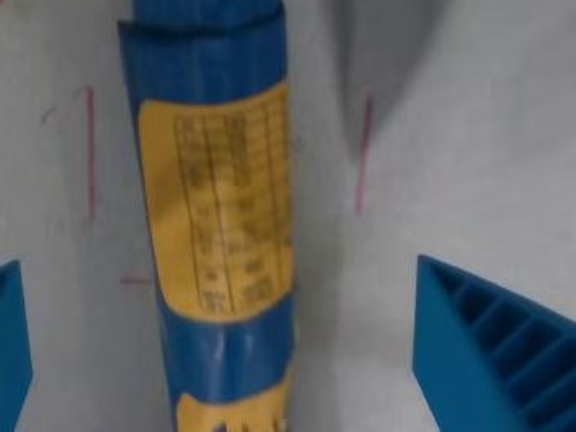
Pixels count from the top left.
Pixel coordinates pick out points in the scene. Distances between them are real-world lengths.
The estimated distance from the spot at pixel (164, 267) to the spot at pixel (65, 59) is 2 inches.
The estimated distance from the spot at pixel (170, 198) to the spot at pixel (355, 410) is 4 inches.
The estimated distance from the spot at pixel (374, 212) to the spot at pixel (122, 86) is 3 inches.
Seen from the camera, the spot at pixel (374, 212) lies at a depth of 10 inches.
